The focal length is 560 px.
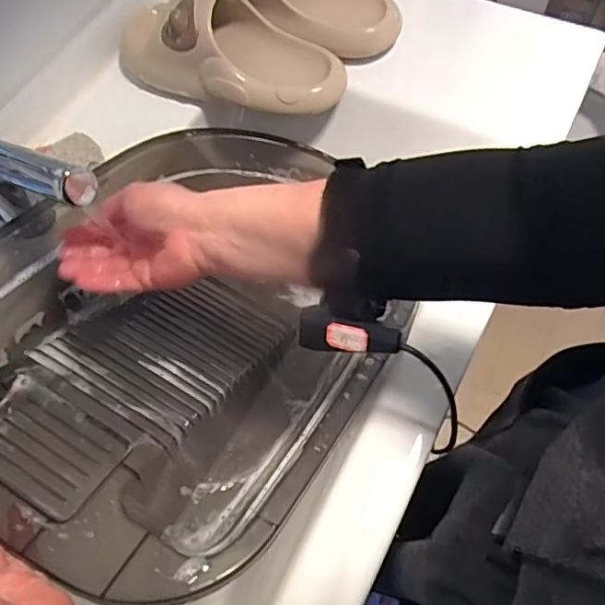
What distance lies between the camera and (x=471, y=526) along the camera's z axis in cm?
32.3

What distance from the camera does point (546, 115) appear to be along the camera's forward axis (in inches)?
28.48

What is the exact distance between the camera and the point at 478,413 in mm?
1354

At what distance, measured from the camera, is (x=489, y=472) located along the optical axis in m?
0.341

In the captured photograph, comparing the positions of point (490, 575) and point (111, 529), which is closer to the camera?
point (490, 575)

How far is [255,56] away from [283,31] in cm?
5.1

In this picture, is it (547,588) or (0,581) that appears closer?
(547,588)

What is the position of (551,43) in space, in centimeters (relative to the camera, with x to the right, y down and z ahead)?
(29.5, -30.7, 65.3)

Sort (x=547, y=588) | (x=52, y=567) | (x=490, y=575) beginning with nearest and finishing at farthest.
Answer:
(x=547, y=588), (x=490, y=575), (x=52, y=567)

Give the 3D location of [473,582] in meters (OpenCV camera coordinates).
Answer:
(0.092, 0.151, 0.300)

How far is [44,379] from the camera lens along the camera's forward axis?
0.413m

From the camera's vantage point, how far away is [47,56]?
70.4 cm

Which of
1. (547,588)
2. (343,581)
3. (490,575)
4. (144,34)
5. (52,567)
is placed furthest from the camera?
(144,34)

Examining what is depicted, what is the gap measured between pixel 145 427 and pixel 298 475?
117 mm

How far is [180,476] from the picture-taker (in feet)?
1.480

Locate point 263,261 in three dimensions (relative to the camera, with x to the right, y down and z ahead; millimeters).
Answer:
(-26, -27, 369)

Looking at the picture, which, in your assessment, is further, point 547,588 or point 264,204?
point 264,204

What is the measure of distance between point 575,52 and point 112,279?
1.922ft

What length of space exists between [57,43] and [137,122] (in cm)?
17.8

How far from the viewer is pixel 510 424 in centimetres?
36.3

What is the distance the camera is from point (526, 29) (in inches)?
25.46

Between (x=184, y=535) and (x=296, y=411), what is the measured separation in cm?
14.8

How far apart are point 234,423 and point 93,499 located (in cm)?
18.3
